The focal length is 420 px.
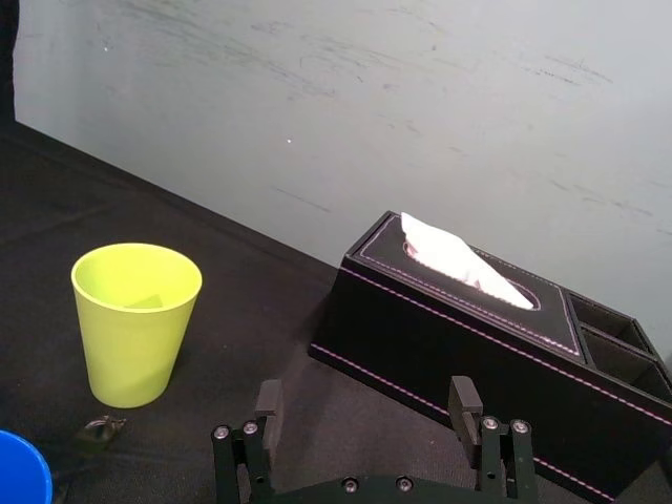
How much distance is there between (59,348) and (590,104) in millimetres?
641

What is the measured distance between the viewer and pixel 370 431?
28.5 centimetres

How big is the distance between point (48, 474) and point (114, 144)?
0.85 metres

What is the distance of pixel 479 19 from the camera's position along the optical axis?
21.76 inches

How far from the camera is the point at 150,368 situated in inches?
8.96

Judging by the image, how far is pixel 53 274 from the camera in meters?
0.32

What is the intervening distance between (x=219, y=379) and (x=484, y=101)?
517 mm

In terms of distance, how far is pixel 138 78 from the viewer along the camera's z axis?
0.76 meters

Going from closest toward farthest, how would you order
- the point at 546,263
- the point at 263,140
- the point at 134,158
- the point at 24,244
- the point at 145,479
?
the point at 145,479
the point at 24,244
the point at 546,263
the point at 263,140
the point at 134,158

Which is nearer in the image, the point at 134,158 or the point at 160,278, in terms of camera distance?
the point at 160,278

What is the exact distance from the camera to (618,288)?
0.62 m

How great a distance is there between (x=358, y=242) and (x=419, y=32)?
1.385 ft

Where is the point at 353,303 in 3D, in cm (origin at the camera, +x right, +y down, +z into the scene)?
(0.9, 3.3, 29.7)

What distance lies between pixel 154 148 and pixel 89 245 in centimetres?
50.6

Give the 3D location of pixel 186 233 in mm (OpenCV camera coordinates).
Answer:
(-160, -26, 430)

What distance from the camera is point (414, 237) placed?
0.32 meters

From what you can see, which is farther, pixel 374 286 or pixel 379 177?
pixel 379 177

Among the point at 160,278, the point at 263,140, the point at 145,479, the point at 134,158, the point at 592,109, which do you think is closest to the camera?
the point at 145,479

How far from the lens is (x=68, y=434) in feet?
0.72

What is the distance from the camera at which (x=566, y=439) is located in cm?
27.8

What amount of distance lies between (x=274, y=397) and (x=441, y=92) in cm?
55.5

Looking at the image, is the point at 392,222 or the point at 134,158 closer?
the point at 392,222

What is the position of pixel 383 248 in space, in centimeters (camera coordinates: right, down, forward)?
(3.3, -0.8, 31.5)
